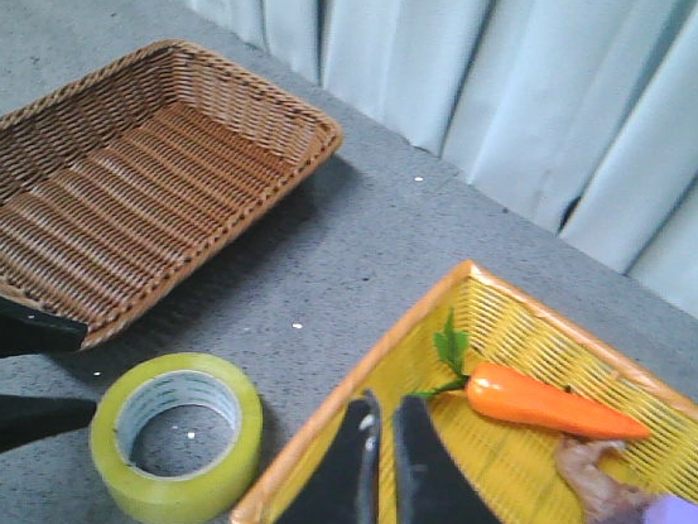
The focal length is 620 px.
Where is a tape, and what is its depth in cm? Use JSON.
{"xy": [178, 379], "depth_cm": 45.2}
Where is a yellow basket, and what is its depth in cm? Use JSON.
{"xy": [694, 458], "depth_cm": 46.3}
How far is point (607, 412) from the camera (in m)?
0.470
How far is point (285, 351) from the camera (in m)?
0.520
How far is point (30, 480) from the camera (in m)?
0.426
